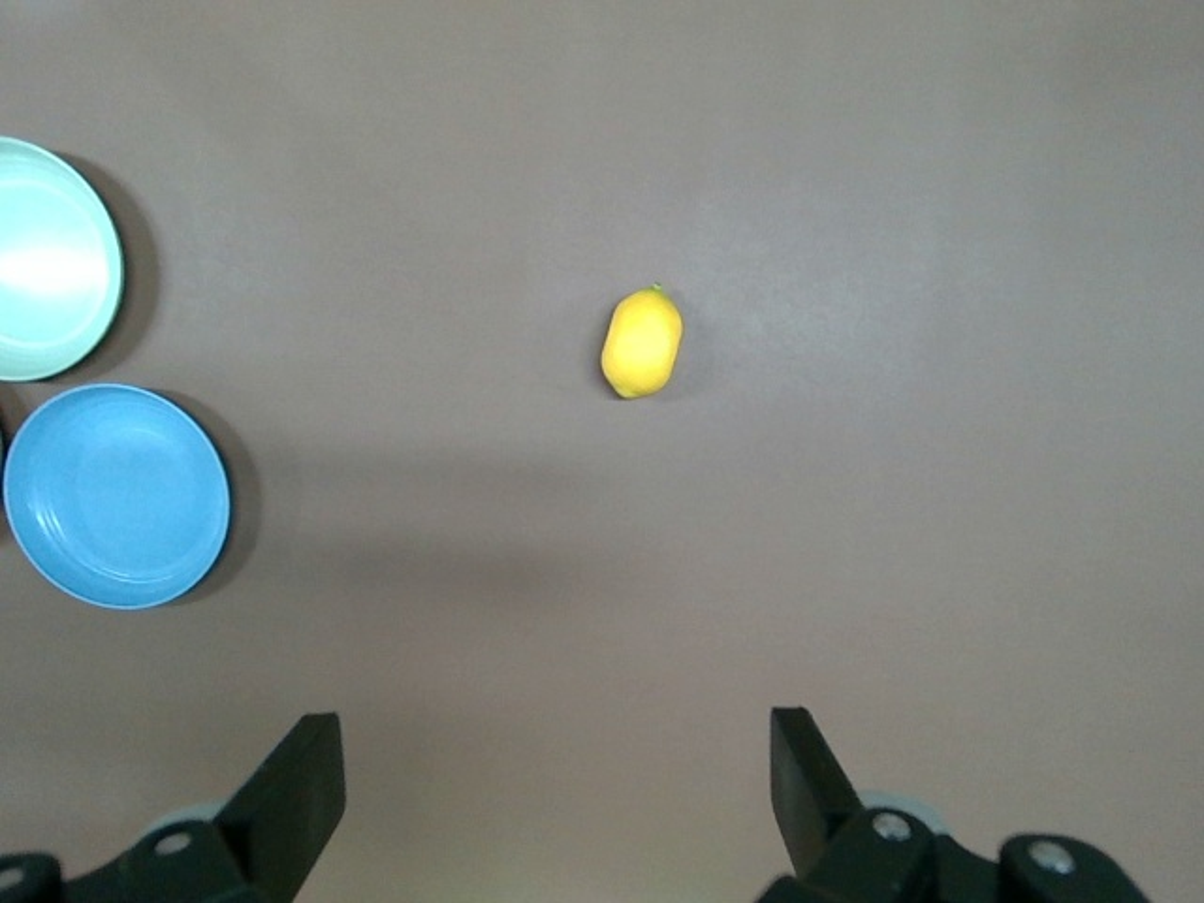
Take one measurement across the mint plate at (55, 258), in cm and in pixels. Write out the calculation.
True span ≈ 17.1 cm
Edges: (62, 158), (62, 371)
Apparent span = 371 - 158 = 213 px
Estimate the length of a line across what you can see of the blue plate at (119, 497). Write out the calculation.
True span ≈ 19.8 cm
Edges: (118, 384), (118, 608)
Apparent span = 608 - 384 = 224 px
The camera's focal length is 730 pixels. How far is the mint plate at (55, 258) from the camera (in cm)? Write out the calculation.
Depth = focal length · true span / apparent span = 730 · 17.1 / 213 = 58.6 cm
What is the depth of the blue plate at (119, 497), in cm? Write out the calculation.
Depth = focal length · true span / apparent span = 730 · 19.8 / 224 = 64.5 cm
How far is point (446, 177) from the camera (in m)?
0.602
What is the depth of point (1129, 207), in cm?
58.2
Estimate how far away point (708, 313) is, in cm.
60.7
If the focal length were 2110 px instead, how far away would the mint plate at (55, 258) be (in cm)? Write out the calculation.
Depth = focal length · true span / apparent span = 2110 · 17.1 / 213 = 169.4 cm
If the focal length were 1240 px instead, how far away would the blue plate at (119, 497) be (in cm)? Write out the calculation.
Depth = focal length · true span / apparent span = 1240 · 19.8 / 224 = 109.6 cm
